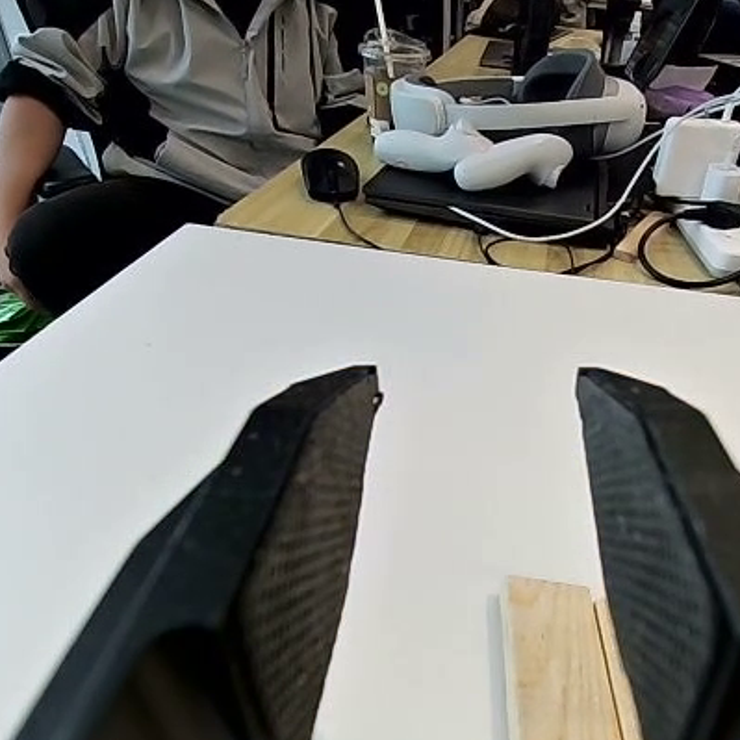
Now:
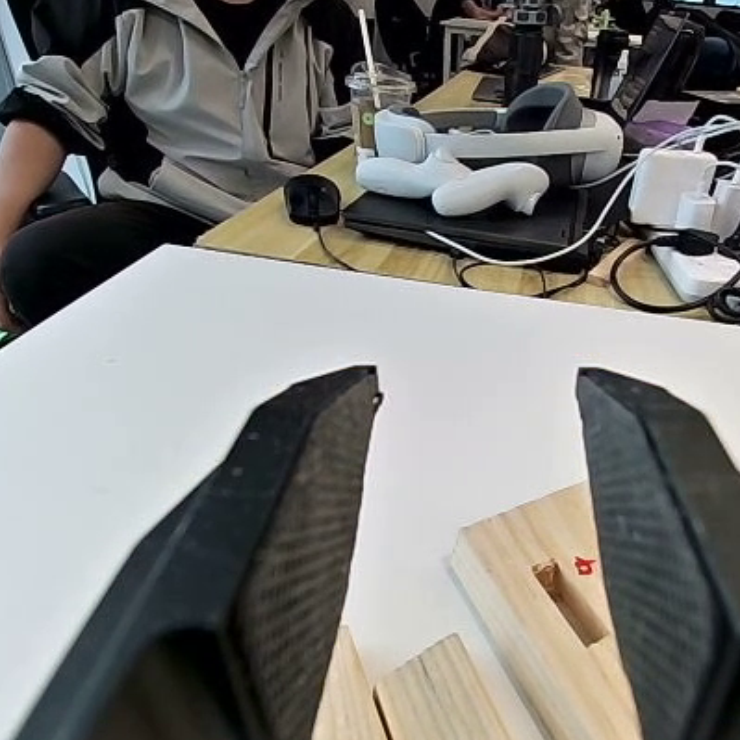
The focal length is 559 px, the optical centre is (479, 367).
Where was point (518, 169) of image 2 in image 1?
[541, 141]
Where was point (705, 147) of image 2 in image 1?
[734, 116]
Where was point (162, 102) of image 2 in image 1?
[163, 75]
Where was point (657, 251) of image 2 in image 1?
[684, 224]
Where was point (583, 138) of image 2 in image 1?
[605, 107]
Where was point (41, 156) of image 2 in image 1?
[43, 132]
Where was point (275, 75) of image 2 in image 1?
[277, 42]
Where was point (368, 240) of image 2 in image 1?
[389, 216]
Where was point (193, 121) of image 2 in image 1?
[196, 94]
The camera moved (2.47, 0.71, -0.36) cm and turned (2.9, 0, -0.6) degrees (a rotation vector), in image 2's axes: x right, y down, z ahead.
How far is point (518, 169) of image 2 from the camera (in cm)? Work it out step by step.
In image 1: (541, 141)
Lens distortion: small
Without the rotation = (541, 141) rotated by (-2.9, 0, 0.6) degrees = (542, 174)
Disparity in x = 542 − 518 = 24 px
Pixels from centre = 542 − 479 = 63 px
Depth = (focal length × move right − pixels from centre × move ahead) / disparity = (559 × 2.47 − 63 × (-0.36)) / 24 = (1380.73 − (-22.68)) / 24 = 1403.41 / 24 = 58.5 cm
